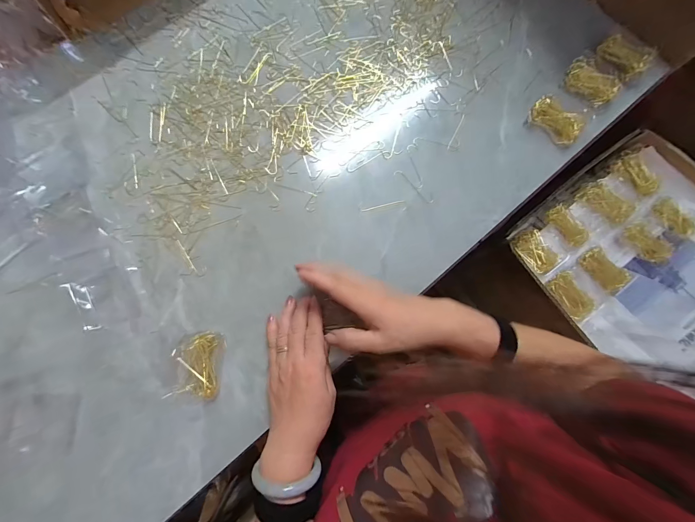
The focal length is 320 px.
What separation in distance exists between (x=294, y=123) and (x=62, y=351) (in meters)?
0.40

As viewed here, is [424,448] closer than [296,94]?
Yes

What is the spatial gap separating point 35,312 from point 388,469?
439mm

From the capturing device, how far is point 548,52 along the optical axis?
0.48 meters

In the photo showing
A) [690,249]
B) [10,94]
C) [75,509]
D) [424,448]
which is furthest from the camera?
[690,249]

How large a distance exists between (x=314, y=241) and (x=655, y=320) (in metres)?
0.53

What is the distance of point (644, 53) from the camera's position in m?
0.46

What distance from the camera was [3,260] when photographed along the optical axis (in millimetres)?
394

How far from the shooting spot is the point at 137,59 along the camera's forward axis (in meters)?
0.46

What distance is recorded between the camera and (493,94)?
457 millimetres

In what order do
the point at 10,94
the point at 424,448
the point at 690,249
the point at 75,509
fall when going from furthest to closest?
the point at 690,249, the point at 10,94, the point at 75,509, the point at 424,448

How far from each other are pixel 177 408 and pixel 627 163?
2.542ft

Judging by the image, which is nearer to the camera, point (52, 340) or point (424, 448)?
point (424, 448)

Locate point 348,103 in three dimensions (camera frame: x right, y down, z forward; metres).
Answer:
(0.002, -0.222, 0.446)

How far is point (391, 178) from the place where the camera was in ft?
1.39

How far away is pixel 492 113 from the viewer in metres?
0.45

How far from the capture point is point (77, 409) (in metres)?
0.36

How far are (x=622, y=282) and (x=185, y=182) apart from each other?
25.57 inches

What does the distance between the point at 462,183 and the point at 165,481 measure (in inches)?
19.95

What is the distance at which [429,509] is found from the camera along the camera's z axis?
0.753ft

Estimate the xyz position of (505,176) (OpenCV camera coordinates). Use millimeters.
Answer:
(219, -118, 438)

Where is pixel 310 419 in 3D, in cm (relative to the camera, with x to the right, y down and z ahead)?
(-3.7, 15.7, 31.3)

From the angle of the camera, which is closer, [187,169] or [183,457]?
[183,457]
